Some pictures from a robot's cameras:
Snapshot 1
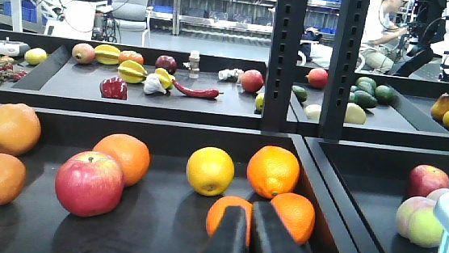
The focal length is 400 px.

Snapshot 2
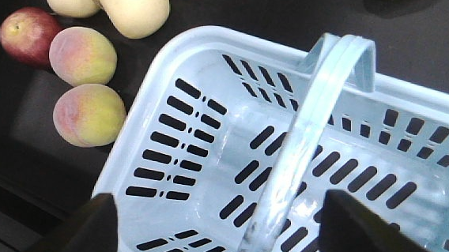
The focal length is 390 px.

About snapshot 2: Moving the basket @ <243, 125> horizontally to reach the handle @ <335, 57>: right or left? right
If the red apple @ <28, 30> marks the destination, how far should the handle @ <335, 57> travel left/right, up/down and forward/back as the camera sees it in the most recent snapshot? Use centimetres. left by 28.9, up by 8.5, forward by 32.1
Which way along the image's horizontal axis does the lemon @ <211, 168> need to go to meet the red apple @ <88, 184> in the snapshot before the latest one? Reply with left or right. left
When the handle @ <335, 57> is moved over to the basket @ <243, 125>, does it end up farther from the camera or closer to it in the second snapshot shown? farther
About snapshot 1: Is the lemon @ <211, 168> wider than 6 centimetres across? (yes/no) Yes
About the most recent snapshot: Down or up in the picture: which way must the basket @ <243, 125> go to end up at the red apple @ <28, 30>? up
